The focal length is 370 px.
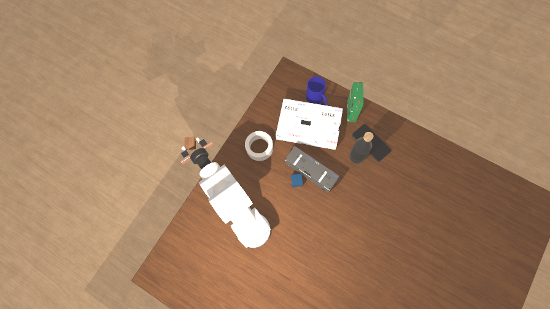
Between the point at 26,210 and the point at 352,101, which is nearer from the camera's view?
the point at 352,101

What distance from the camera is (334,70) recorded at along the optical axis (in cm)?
223.9

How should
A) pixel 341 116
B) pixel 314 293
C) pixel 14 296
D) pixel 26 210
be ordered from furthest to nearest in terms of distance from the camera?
pixel 26 210 → pixel 14 296 → pixel 341 116 → pixel 314 293

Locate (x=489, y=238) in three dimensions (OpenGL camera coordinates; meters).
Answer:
(0.777, -0.303, -1.327)

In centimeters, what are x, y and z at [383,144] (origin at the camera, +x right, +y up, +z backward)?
(42.8, 4.0, -144.1)

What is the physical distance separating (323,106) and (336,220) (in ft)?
1.454

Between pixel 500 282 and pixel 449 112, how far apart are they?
111.5cm

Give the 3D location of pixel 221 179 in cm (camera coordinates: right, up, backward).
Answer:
(-17.4, -8.3, -118.9)

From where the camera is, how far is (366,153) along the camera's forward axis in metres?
1.310

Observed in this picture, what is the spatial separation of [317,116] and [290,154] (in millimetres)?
194

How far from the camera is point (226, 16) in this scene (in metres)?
2.389

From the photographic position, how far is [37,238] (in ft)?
6.586

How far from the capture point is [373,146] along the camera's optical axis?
4.726 feet

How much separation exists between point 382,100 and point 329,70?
0.367 m

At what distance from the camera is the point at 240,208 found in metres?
1.113

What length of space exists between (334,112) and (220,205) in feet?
2.009

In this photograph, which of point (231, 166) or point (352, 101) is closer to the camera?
point (352, 101)

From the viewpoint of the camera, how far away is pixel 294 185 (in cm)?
138.4

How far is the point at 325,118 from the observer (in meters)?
1.433

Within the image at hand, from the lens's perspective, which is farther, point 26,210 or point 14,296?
point 26,210

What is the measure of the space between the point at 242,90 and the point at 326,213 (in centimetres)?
111.5

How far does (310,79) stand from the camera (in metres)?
1.431

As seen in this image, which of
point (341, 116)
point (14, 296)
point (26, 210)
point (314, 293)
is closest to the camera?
point (314, 293)
